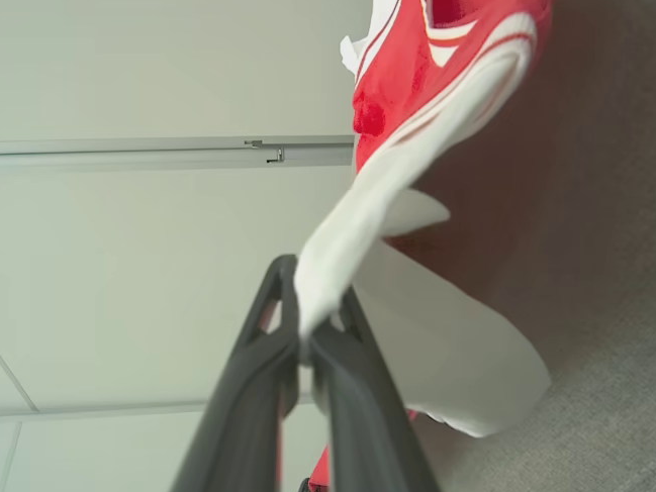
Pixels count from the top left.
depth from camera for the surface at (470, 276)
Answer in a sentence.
The distance between the lens and the surface at (470, 276) is 274 mm.
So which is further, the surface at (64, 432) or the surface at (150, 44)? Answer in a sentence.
Of the surface at (64, 432) and the surface at (150, 44), the one farther from the camera is the surface at (64, 432).
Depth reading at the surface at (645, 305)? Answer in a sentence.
The distance from the camera to the surface at (645, 305) is 192 mm.
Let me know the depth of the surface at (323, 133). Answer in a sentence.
In camera coordinates, the surface at (323, 133) has a depth of 837 mm.
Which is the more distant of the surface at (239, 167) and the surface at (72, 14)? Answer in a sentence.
In this photo, of the surface at (239, 167) and the surface at (72, 14), the more distant one is the surface at (239, 167).
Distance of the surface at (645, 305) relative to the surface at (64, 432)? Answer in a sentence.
The real-world distance between the surface at (64, 432) and the surface at (645, 305) is approximately 1347 mm.
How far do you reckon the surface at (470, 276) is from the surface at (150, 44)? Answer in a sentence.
Taking depth into account, the surface at (470, 276) and the surface at (150, 44) are 616 mm apart.
